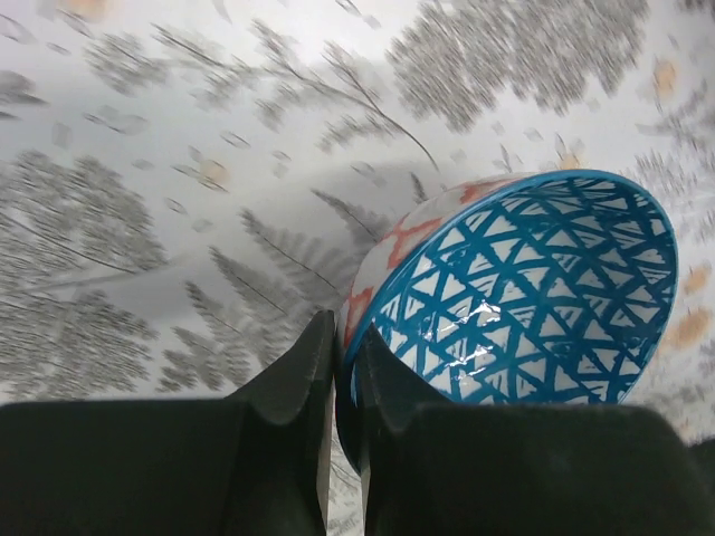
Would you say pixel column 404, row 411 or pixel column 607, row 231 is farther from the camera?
pixel column 607, row 231
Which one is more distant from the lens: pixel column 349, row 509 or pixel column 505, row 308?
pixel column 349, row 509
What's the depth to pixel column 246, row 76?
154 mm
